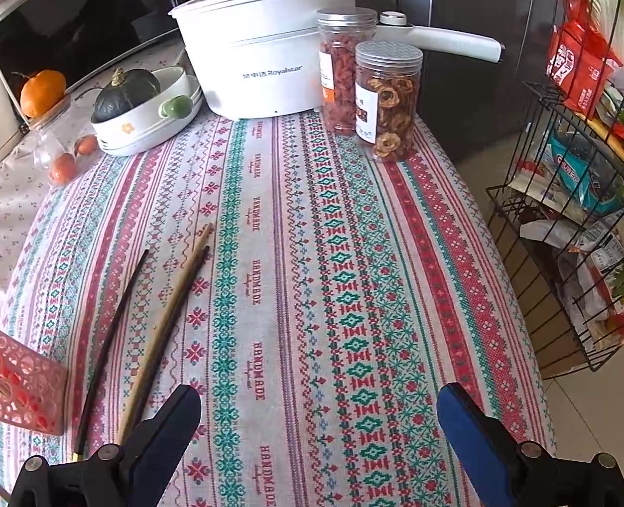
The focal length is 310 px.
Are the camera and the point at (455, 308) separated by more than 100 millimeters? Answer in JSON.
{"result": true}
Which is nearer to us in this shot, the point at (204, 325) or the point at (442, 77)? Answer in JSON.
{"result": "point at (204, 325)"}
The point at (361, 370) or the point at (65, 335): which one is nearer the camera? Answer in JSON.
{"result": "point at (361, 370)"}
